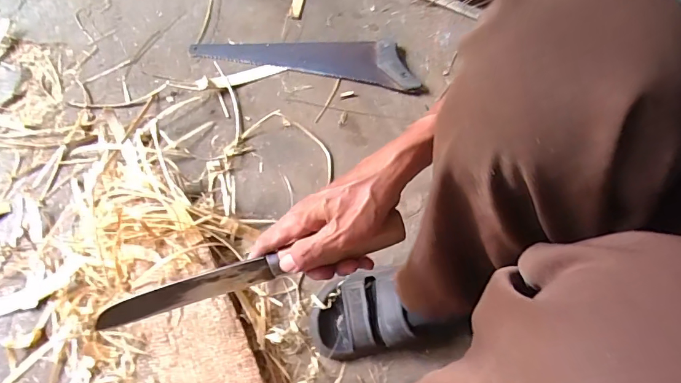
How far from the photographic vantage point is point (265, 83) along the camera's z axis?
79.0cm

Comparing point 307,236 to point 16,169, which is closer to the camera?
point 307,236

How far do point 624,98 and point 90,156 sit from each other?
0.774 meters

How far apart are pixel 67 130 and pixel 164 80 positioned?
20.0 cm

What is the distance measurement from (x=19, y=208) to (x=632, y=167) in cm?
82.9

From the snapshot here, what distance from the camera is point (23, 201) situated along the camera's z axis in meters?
0.679

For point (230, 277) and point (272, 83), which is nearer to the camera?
point (230, 277)

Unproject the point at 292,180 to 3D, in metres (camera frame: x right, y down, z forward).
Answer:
(-0.080, -0.018, 0.700)

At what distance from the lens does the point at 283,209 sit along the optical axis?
2.237 ft

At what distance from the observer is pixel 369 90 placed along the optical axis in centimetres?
77.7

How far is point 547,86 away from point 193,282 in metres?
0.326

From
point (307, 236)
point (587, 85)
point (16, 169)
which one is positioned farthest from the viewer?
point (16, 169)

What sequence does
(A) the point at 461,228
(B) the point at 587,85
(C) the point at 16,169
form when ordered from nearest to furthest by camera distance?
(B) the point at 587,85 < (A) the point at 461,228 < (C) the point at 16,169

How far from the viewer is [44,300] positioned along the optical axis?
0.618m

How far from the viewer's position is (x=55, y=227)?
652mm

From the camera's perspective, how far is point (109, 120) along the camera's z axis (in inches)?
29.10

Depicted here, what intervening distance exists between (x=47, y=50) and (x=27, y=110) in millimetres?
136

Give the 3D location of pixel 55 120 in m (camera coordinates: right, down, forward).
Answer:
(-0.517, -0.128, 0.753)

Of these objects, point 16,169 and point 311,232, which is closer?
point 311,232

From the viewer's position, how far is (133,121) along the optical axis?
75.0 cm

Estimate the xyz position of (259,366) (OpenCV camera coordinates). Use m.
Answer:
(-0.109, 0.234, 0.575)

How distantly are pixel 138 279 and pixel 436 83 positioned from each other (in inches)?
23.22

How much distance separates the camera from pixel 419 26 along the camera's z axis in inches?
32.99
